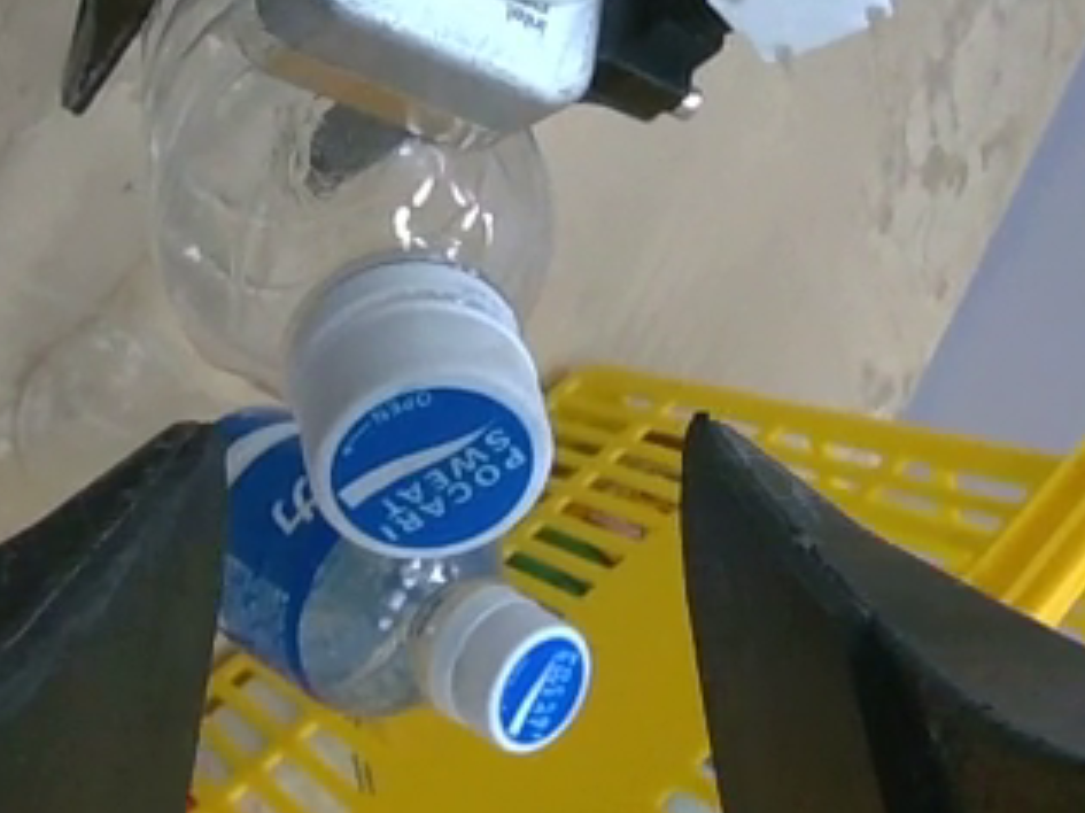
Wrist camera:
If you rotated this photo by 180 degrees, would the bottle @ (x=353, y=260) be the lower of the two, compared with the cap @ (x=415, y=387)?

yes

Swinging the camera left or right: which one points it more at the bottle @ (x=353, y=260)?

left

